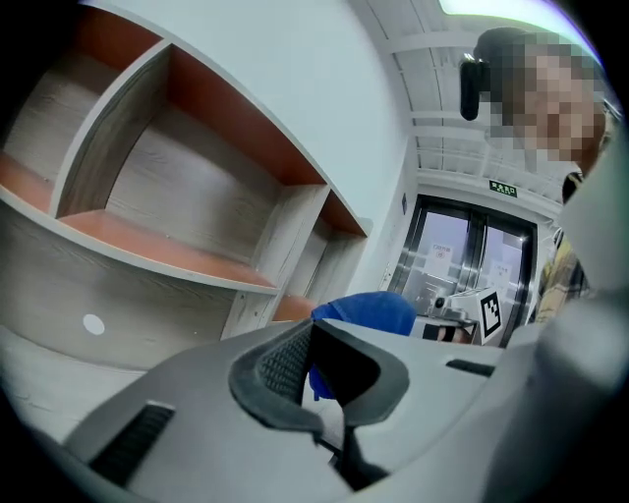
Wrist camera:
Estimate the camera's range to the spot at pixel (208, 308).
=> about 27.6cm
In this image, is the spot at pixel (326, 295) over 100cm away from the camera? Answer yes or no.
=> no
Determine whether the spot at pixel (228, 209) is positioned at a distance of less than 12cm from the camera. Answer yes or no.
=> no
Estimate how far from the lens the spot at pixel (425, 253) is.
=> about 176.9cm
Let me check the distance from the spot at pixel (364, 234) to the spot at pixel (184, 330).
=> about 53.0cm
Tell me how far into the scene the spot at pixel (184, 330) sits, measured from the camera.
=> about 24.1cm
